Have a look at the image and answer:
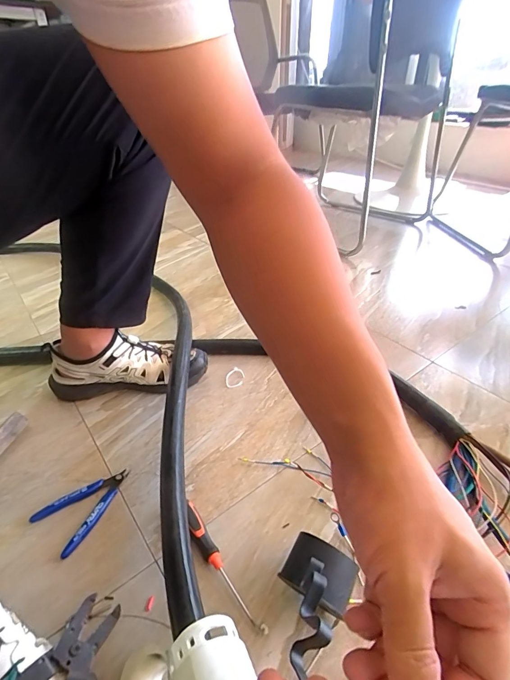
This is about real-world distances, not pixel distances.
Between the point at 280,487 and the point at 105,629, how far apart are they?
249mm

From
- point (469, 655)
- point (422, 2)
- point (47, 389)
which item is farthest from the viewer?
point (422, 2)

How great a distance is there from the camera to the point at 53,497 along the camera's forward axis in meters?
0.487

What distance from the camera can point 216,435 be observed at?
57.2 cm

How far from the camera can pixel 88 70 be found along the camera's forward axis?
0.349 metres

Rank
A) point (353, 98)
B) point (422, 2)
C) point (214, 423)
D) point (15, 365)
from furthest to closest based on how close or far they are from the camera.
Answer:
1. point (353, 98)
2. point (422, 2)
3. point (15, 365)
4. point (214, 423)

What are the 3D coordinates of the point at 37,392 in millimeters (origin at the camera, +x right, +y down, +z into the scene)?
(-402, 96, 661)

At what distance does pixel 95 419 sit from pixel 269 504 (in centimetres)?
32.9

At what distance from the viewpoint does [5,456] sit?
1.794 feet

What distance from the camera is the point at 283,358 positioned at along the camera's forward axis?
0.255m

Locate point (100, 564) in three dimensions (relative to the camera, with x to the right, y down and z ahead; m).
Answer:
(-0.181, 0.262, 0.419)

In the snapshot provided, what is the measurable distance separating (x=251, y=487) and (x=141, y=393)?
27.7 cm

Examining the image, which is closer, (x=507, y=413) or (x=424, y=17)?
(x=507, y=413)

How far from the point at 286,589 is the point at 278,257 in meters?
0.363

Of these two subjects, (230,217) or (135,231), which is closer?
(230,217)

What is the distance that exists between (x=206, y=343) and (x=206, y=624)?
0.518 m

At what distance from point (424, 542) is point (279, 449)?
1.276ft

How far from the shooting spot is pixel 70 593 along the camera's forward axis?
1.286 feet

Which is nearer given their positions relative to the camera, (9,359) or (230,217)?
(230,217)

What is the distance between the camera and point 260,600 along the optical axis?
1.266 feet

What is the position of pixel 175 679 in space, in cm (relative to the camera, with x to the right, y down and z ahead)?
(-5.8, 25.0, 26.3)

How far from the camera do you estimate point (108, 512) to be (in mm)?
470

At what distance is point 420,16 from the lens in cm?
89.1
